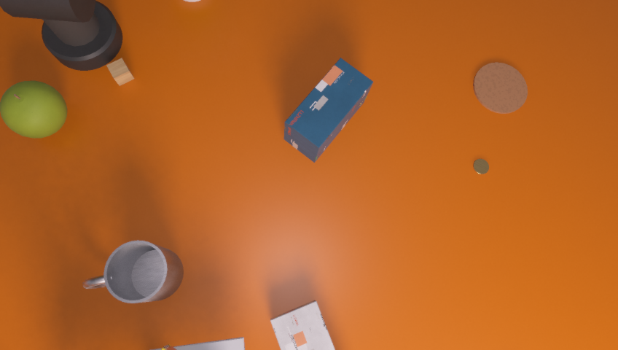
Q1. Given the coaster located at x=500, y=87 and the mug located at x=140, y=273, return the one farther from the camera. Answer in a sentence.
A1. The farther one is the coaster.

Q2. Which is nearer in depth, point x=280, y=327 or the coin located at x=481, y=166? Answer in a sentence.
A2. It's point x=280, y=327.

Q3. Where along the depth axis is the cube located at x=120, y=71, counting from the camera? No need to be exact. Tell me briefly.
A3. Maybe 61 centimeters.

